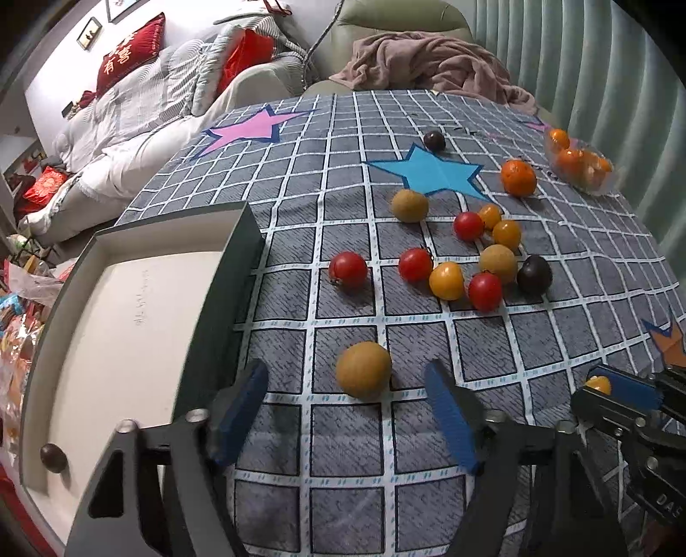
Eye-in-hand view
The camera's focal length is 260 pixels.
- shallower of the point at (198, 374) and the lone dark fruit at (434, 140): The point at (198, 374)
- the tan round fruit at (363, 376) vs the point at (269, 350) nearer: The tan round fruit at (363, 376)
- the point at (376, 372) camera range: 4 in
